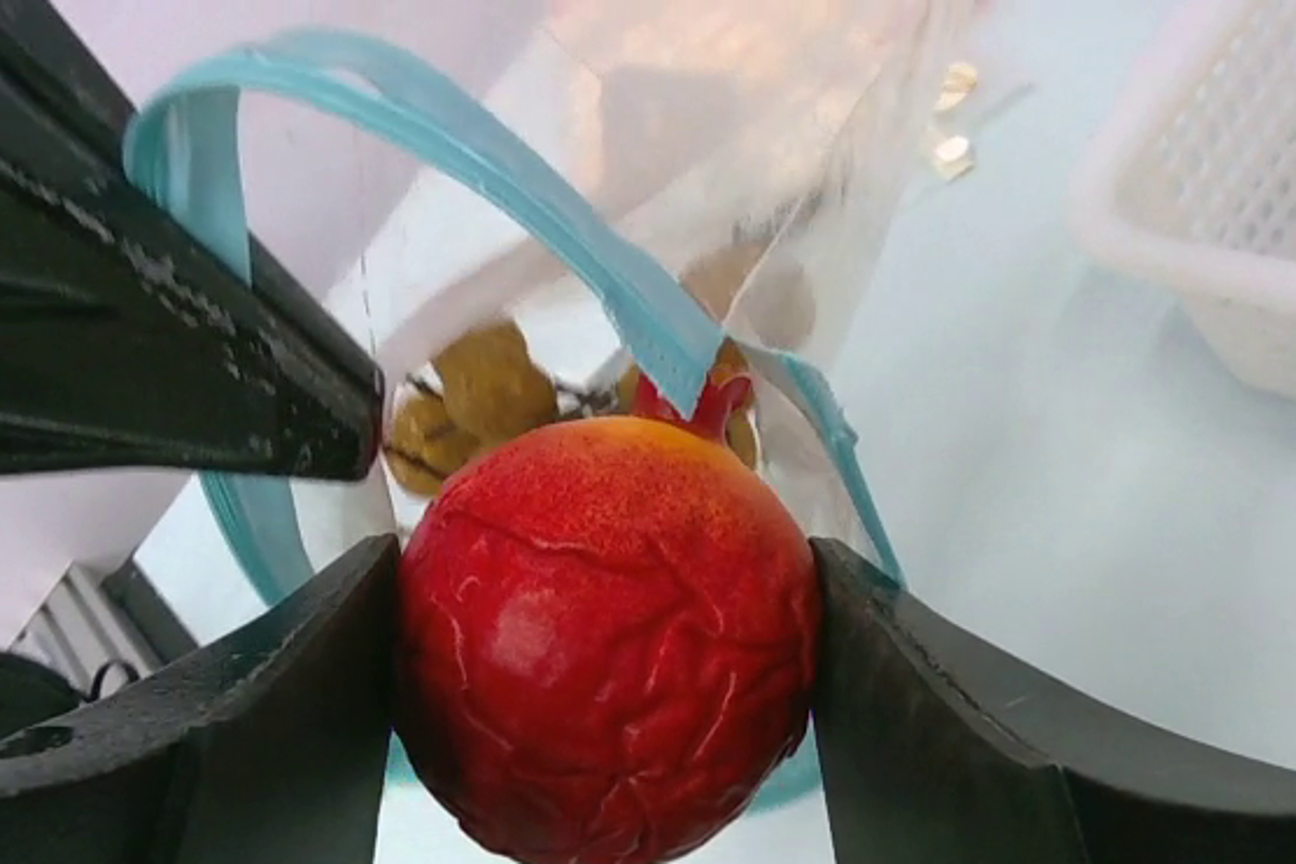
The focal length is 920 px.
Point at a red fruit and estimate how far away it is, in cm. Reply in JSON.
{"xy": [609, 595], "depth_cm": 10.9}
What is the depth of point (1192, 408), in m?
0.34
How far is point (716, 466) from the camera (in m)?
0.12
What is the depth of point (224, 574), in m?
0.63
